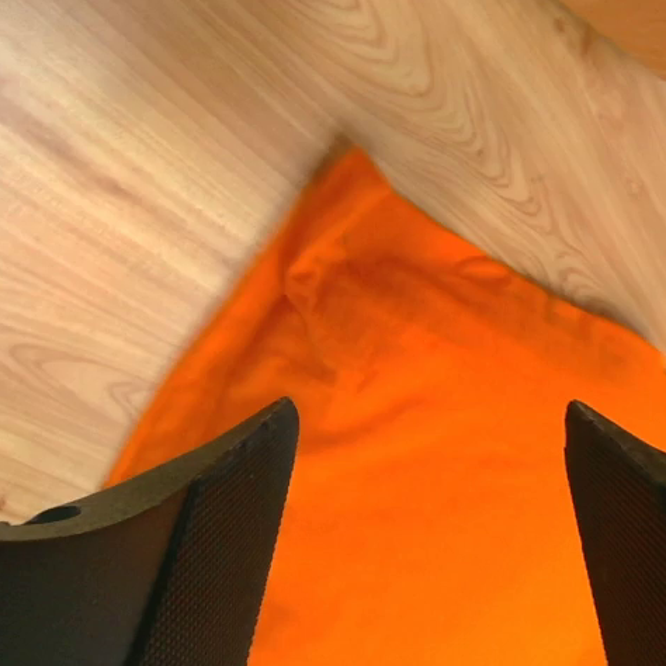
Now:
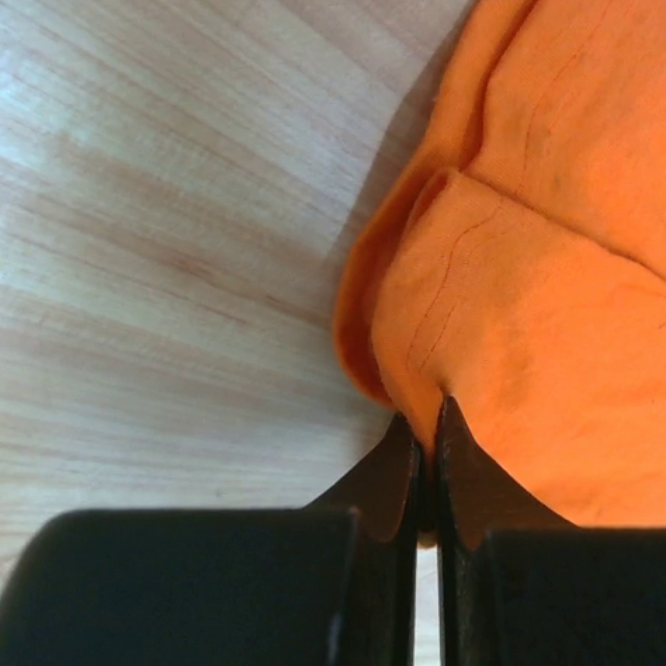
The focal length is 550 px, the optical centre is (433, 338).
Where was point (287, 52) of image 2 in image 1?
[279, 189]
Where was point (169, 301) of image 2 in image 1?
[216, 276]
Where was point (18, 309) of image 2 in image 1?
[161, 268]
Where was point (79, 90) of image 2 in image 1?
[205, 195]
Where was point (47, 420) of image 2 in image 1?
[155, 319]
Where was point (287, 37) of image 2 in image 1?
[280, 184]
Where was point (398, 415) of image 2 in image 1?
on the gripper
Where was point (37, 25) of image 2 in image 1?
[199, 175]
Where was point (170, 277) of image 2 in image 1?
[219, 266]
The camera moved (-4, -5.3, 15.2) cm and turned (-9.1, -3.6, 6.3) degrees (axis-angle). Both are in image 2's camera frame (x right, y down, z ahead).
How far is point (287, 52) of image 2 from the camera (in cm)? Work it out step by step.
In image 1: (279, 189)
Lens distortion: small
With the camera's turn undone = (279, 189) rotated by (9.1, 3.6, -6.3) degrees = (287, 111)
Shift in y = 111 − 52 = 59 px
Pixels from centre = 111 − 338 = -227 px
Depth = (focal length × move down − pixels from centre × move ahead) ÷ shift = (550 × (-5.3) − (-227) × 15.2) ÷ 59 = (-2915 − (-3450.4)) ÷ 59 = 535.4 ÷ 59 = 9.1 cm
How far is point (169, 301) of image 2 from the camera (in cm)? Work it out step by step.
In image 1: (216, 276)
Lens distortion: small
With the camera's turn undone = (216, 276) rotated by (9.1, 3.6, -6.3) degrees = (239, 211)
Shift in y = 211 − 301 = -90 px
Pixels from centre = 211 − 338 = -127 px
Depth = (focal length × move down − pixels from centre × move ahead) ÷ shift = (550 × (-5.3) − (-127) × 15.2) ÷ (-90) = (-2915 − (-1930.4)) ÷ (-90) = -984.6 ÷ (-90) = 10.9 cm
